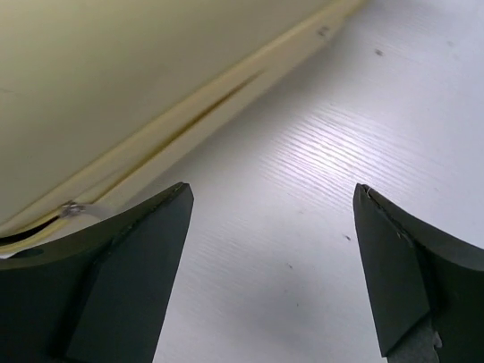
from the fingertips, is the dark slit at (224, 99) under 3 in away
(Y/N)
N

